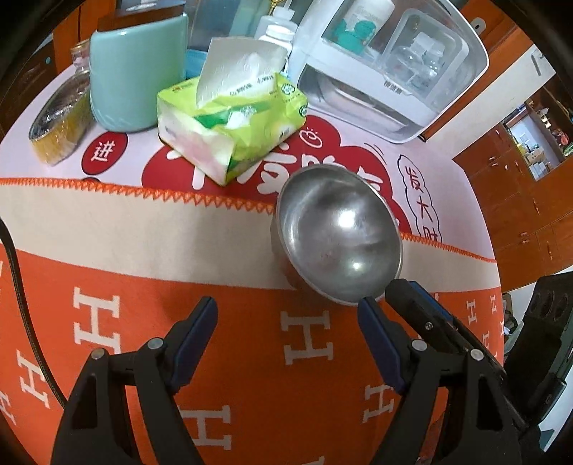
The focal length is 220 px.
1. Let me know the depth of pixel <243, 329>. In inches, please. Tell me briefly.
The distance from the camera to pixel <243, 329> is 6 in.
2. quick q: pixel <422, 83> farther from cam than pixel <461, 287>? (Y/N)
N
3. Is pixel <463, 265> nearer than 23 in to the camera or not? (Y/N)
Y
4. Please report the distance between the lens and pixel <188, 344>. In inches, please. Tell me briefly.
From the lens, pixel <188, 344> is about 3 in away.
5. What's the as-the-crow-flies distance from pixel <176, 81> to pixel <243, 329> in inches? Tell me briefly.
As the crow flies, pixel <176, 81> to pixel <243, 329> is 9 in.
